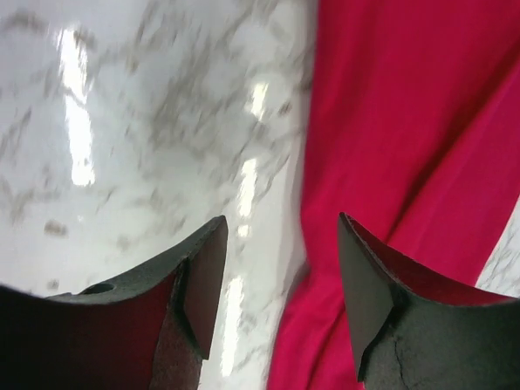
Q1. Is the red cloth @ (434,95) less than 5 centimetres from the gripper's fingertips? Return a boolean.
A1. false

